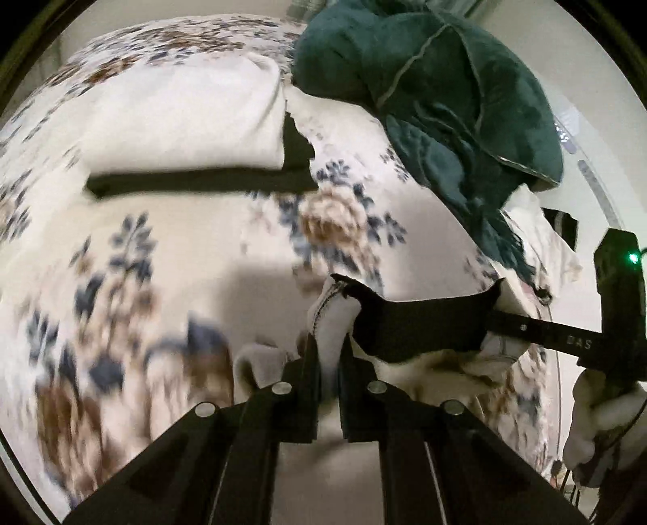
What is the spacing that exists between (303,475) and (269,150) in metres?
0.313

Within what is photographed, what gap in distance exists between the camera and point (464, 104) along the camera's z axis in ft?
1.311

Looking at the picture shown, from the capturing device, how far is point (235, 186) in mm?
248

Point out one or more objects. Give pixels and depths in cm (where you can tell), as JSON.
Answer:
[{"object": "small garment", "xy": [421, 324]}, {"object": "floral bedspread", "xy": [170, 251], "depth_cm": 20.2}, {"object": "plush dark-green blanket", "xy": [445, 93], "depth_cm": 39.3}]

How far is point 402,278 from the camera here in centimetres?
29.6

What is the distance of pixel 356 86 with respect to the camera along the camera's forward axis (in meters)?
0.394

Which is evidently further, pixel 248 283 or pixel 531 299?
pixel 531 299

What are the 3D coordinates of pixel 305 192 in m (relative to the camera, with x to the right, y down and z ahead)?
(-0.025, -0.095, 0.287)

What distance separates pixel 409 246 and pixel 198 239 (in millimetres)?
257

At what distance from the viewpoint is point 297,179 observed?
0.280 metres

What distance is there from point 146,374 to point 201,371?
5.1 centimetres

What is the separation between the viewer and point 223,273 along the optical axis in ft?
0.717

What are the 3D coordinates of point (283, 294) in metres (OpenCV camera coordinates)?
(-0.040, 0.021, 0.231)

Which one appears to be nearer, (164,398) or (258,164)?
(164,398)

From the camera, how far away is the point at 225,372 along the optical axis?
18.4 centimetres

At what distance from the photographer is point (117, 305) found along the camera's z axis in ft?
0.529

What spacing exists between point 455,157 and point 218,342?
502 mm
